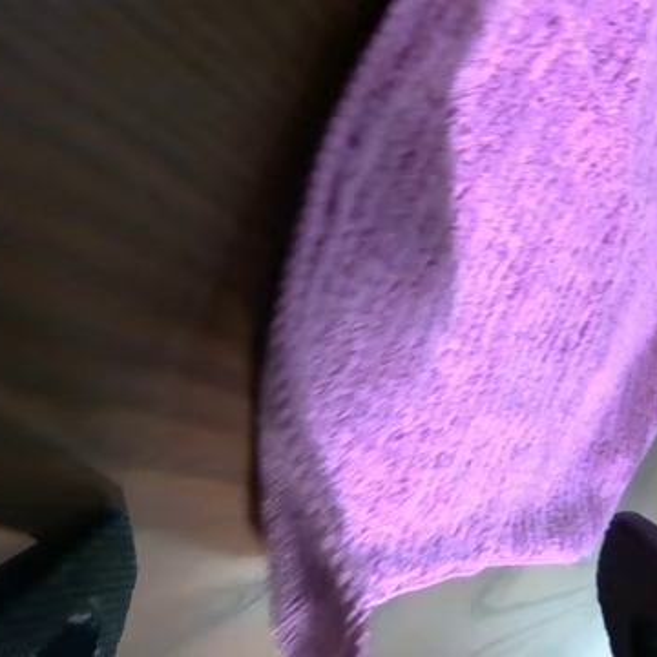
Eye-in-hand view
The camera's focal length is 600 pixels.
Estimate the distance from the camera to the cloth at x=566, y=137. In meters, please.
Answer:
Roughly 0.157 meters from the viewpoint.
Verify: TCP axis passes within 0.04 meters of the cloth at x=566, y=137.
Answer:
No
